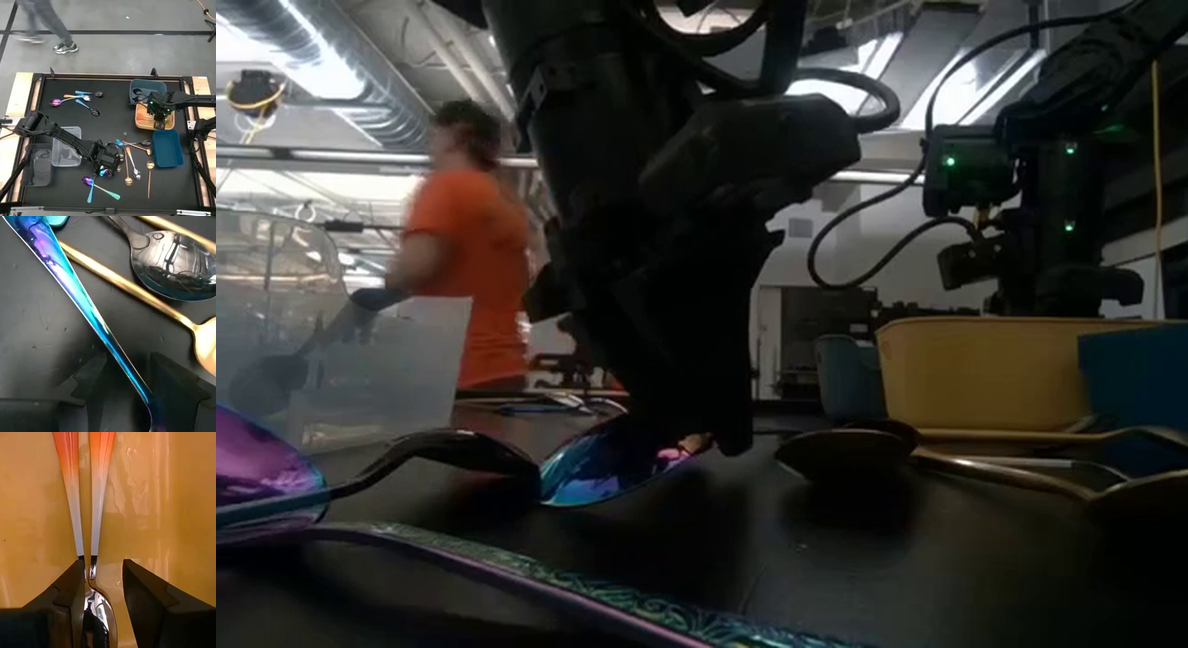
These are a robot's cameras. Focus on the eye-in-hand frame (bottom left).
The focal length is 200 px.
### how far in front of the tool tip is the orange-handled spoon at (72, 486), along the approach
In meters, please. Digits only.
0.020

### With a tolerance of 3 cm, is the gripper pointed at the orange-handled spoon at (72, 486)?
no

